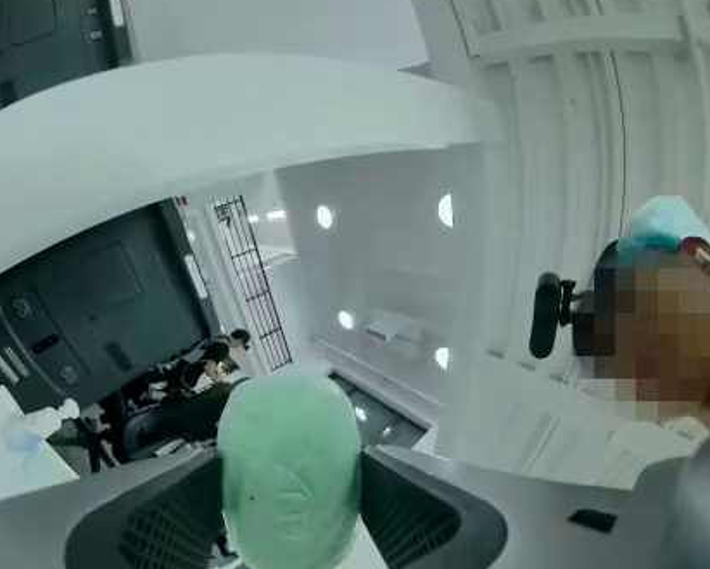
Operator: Roughly how far is pixel (x=513, y=220) from pixel (x=408, y=87) in the actual scene? Report lengths in cm.
Robot: 107.3 cm
Operator: What depth would a depth sensor at the camera report for pixel (x=453, y=142)? Report lengths in cm.
Robot: 91.4 cm
Operator: Work out how far pixel (x=513, y=220) is from the camera's viewpoint. Report lengths in cm.
Robot: 144.3 cm
Operator: Where along the depth axis is pixel (x=97, y=365), counting from the camera? Report lengths in cm.
Robot: 47.2 cm
Operator: Quick one: pixel (x=285, y=97) or pixel (x=372, y=324), which is farther out from the camera?
Robot: pixel (x=372, y=324)
Operator: Which one is deeper in the image, pixel (x=408, y=87) or pixel (x=242, y=241)?
Robot: pixel (x=242, y=241)
Operator: Pixel (x=372, y=324) to pixel (x=97, y=365), how far? Report lengths in cm.
Robot: 576.5 cm
